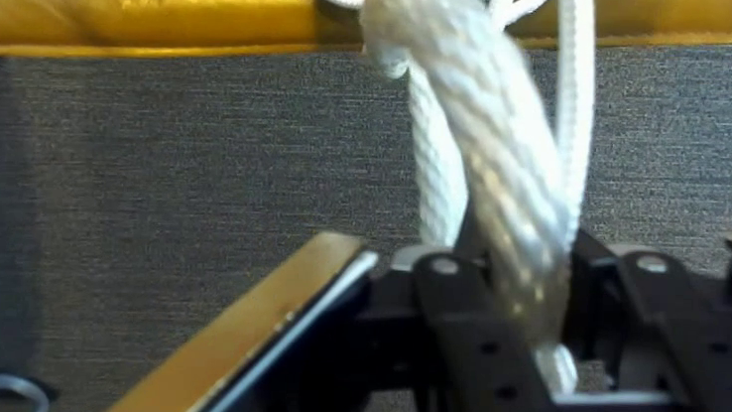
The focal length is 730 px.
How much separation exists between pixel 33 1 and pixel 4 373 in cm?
97.8

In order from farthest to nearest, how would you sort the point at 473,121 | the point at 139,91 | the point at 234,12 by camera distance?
the point at 139,91 → the point at 234,12 → the point at 473,121

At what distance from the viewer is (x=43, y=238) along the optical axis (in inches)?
42.70

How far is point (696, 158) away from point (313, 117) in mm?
587

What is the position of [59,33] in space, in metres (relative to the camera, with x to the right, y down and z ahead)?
(-0.127, -0.072, 0.301)

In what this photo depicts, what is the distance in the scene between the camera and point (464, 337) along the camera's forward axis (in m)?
0.103

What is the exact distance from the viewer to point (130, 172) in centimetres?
106.9

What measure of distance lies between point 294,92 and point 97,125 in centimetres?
28.7

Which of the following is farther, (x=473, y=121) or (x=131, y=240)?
(x=131, y=240)

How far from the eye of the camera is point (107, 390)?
3.692ft

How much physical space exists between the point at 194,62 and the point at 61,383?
0.524 meters

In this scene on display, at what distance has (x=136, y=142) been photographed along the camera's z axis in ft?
3.483

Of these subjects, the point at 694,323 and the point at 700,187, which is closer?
the point at 694,323

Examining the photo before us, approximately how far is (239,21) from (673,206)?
3.162 ft

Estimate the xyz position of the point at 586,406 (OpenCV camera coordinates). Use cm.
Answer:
(2.9, 2.6, 9.6)

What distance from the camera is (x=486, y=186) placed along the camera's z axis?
0.465 ft

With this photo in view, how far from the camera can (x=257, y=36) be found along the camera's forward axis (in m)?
0.316

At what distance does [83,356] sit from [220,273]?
241 millimetres

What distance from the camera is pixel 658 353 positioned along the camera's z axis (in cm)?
10.2

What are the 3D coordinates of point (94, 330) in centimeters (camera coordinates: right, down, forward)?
(-40.4, 18.4, 110.9)

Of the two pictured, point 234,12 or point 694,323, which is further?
point 234,12

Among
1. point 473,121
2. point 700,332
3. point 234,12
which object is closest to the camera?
point 700,332

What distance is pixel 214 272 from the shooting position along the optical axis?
1098 mm
